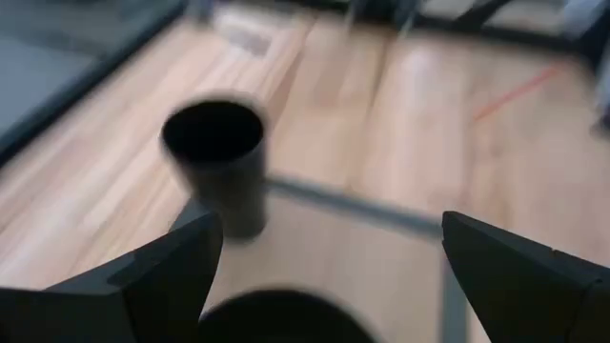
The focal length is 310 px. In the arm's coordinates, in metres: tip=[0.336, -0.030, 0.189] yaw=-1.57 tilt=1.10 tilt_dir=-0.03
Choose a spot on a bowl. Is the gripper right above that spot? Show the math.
Bowl: pixel (276, 322)
Going straight down, the gripper lands: below the picture
Gap right in the picture ~ -0.023 m
Gap up in the picture ~ 0.015 m
Picture right, in the arm's axes = (cos(yaw), sin(yaw)) = (cos(-1.57), sin(-1.57)) = (0.001, -1.000)
Picture up, in the arm's axes = (-sin(yaw), cos(yaw)) = (1.000, 0.001)
Move = gap right * picture right + gap up * picture up = -0.023 * (0.001, -1.000) + 0.015 * (1.000, 0.001) = (0.015, 0.023) m
Target = tip + move = (0.336, -0.030) + (0.015, 0.023) = (0.351, -0.007) m
Length of the move = sqrt(0.015**2 + 0.023**2) = 0.027 m
Lined up (within 0.02 m)? 0.027 >= 0.02, so no
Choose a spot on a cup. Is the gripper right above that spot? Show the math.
Cup: pixel (214, 156)
Going straight down, the gripper lands: below the picture
Gap right in the picture ~ -0.089 m
Gap up in the picture ~ 0.145 m
Picture right, in the arm's axes = (cos(yaw), sin(yaw)) = (cos(-1.57), sin(-1.57)) = (0.001, -1.000)
Picture up, in the arm's axes = (-sin(yaw), cos(yaw)) = (1.000, 0.001)
Move = gap right * picture right + gap up * picture up = -0.089 * (0.001, -1.000) + 0.145 * (1.000, 0.001) = (0.145, 0.089) m
Target = tip + move = (0.336, -0.030) + (0.145, 0.089) = (0.481, 0.059) m
Length of the move = sqrt(0.145**2 + 0.089**2) = 0.170 m
Lined up (within 0.02 m)? 0.170 >= 0.02, so no
